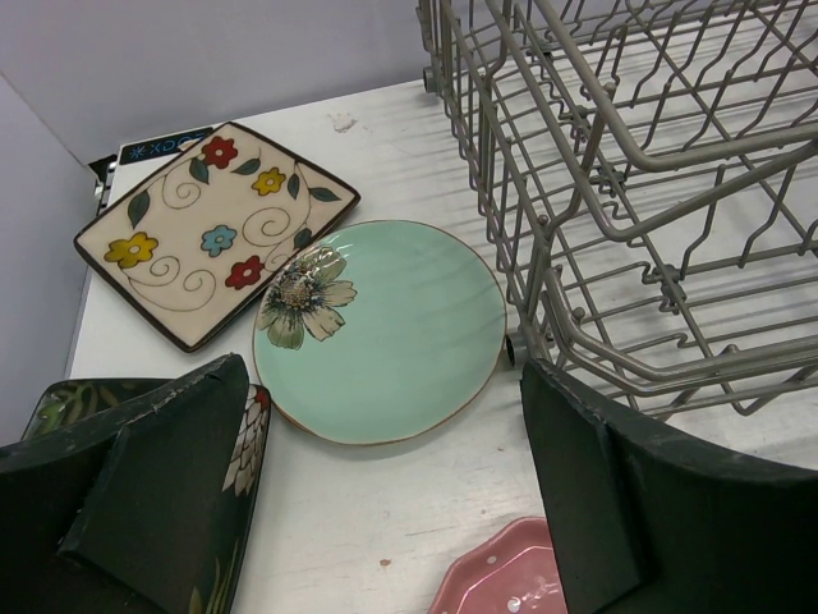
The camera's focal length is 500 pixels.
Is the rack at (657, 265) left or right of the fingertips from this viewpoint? Right
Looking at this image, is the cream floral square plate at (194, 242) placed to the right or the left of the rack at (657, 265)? Left
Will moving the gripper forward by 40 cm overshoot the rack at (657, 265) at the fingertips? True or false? True
